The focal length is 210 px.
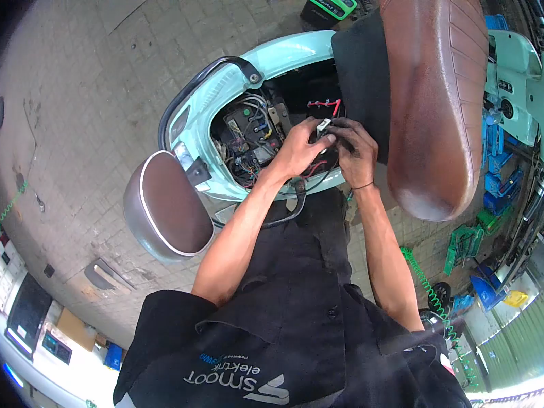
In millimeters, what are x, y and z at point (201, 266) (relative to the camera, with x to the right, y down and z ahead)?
(-124, 108, 341)

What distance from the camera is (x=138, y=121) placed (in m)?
1.061

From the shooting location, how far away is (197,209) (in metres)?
0.424

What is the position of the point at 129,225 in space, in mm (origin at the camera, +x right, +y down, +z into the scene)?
(-254, 38, 309)

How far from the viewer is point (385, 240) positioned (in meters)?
0.340

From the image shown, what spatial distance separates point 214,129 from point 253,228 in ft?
0.937

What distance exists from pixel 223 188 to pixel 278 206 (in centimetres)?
18.6

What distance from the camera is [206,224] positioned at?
43.9 cm

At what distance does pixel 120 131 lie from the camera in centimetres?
108.2

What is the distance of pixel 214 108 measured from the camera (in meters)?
0.429

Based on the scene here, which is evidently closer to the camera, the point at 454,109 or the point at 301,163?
the point at 454,109

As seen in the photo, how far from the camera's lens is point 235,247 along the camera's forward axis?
1.136 feet

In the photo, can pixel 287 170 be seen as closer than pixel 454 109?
No

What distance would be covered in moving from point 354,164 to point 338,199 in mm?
481

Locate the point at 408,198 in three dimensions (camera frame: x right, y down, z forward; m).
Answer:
(0.264, -0.011, 0.348)

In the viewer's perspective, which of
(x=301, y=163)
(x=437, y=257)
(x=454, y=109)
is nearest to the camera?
(x=454, y=109)

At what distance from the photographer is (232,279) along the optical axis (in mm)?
339

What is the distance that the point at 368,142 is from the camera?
0.335 metres

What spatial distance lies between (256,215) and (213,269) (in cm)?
12.0

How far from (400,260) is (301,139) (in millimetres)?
284

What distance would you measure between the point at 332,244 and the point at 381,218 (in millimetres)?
208

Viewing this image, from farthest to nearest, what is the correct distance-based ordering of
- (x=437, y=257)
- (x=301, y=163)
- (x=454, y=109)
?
1. (x=437, y=257)
2. (x=301, y=163)
3. (x=454, y=109)
